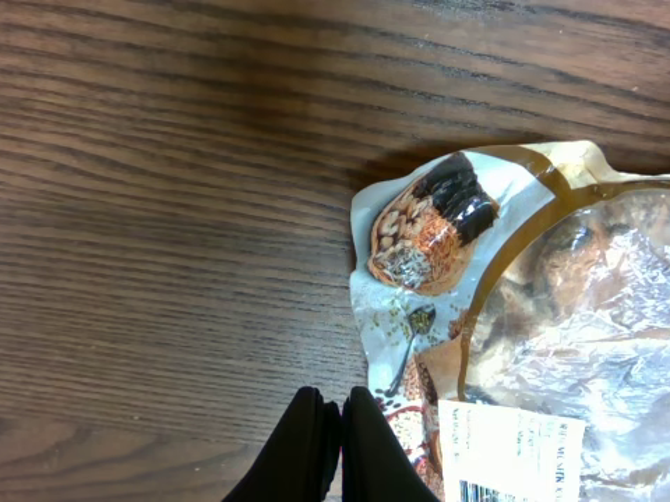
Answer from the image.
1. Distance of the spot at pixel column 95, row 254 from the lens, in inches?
Somewhere near 5.6 in.
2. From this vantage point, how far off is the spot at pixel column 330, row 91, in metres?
0.121 m or so.
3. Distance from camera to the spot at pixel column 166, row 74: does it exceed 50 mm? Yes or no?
yes
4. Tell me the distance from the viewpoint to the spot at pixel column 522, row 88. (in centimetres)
I'd say 12.0 cm.
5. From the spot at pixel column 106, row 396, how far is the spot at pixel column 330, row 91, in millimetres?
roughly 136 mm
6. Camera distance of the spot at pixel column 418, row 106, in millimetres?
Estimated at 122 mm.
